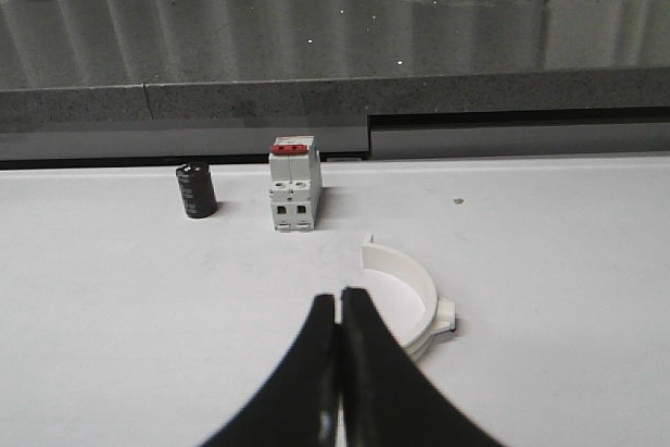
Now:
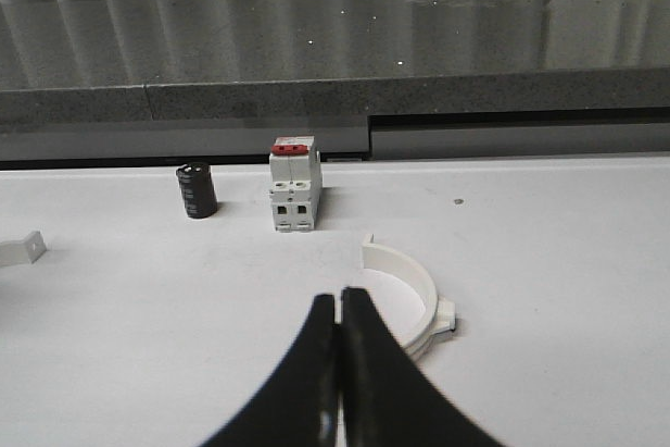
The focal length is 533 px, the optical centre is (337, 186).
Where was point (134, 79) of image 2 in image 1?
[133, 79]
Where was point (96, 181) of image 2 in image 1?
[95, 180]
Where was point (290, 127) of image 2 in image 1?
[290, 127]
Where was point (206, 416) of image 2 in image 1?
[206, 416]
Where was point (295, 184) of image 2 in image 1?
[295, 184]
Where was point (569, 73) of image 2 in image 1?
[569, 72]
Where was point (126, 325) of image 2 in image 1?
[125, 325]
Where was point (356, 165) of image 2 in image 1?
[356, 165]
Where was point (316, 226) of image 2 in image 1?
[316, 226]
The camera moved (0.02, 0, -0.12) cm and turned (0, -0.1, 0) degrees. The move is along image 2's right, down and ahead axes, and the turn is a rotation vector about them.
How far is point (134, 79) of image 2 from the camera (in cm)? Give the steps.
Same point in image 1: (133, 79)
Lens distortion: small
Without the rotation = (133, 79) rotated by (0, 0.1, 0) degrees = (134, 79)
Parallax in x = 134 − 134 = 0 px, too small to triangulate
Estimated depth ≈ 57.9 cm
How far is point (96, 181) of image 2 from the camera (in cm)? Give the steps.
Same point in image 1: (95, 180)
Lens distortion: small
Without the rotation = (95, 180) rotated by (0, 0.1, 0) degrees = (96, 180)
Parallax in y = 180 − 181 = -1 px, too small to triangulate
Estimated depth ≈ 58.6 cm
